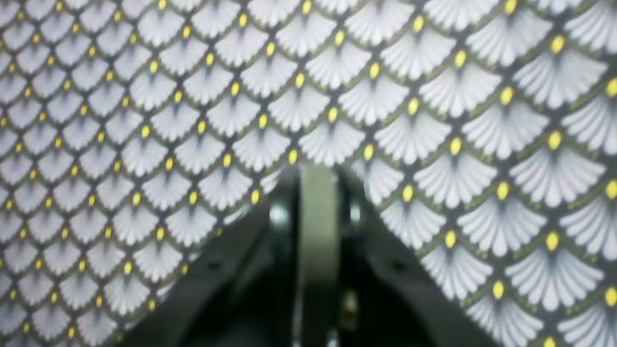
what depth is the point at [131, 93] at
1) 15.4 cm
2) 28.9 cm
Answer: 2
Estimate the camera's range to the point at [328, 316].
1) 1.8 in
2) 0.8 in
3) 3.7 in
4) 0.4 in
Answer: 3
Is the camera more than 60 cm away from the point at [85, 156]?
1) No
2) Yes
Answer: 1
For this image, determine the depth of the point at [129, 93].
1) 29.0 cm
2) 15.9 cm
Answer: 1
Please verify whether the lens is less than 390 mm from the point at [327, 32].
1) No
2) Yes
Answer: 2
